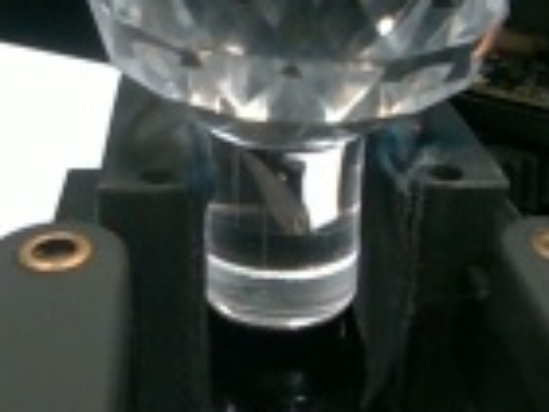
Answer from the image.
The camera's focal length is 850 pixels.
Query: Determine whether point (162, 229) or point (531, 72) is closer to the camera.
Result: It looks like point (162, 229) is nearer.
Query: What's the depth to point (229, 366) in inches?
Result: Maybe 4.0 in.
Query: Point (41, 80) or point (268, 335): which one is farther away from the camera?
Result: My answer is point (41, 80).
